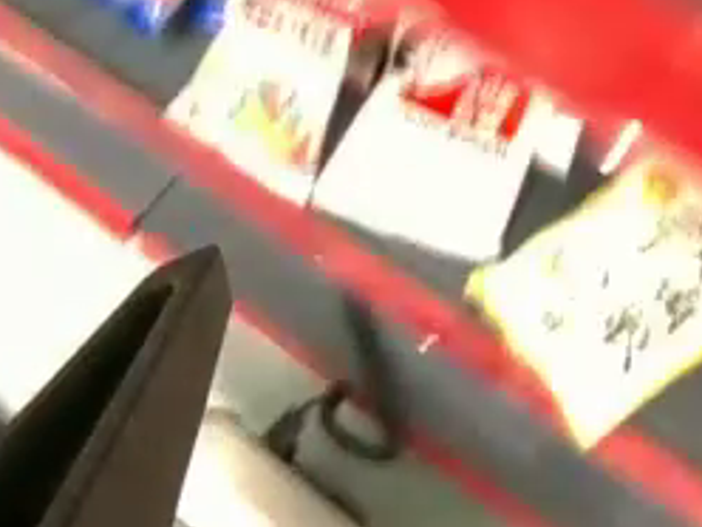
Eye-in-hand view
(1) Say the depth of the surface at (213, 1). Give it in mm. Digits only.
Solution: 694
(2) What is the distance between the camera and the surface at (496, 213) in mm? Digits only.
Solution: 580
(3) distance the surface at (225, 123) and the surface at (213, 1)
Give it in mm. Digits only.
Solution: 100
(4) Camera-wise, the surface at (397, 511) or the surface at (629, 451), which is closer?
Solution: surface at (629, 451)
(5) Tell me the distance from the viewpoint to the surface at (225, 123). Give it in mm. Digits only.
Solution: 655
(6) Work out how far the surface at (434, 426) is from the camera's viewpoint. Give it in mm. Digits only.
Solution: 986
